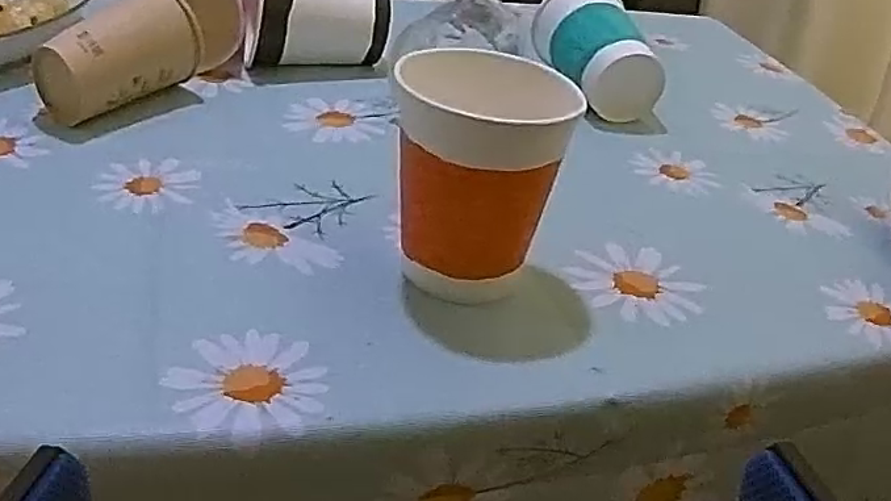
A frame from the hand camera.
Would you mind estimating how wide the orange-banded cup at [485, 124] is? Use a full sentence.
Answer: The width of the orange-banded cup at [485, 124] is 63 mm.
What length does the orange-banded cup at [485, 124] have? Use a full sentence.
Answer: Judging from the image, the orange-banded cup at [485, 124] is about 109 mm long.
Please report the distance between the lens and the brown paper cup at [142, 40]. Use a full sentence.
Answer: The camera sees the brown paper cup at [142, 40] at a depth of 449 mm.
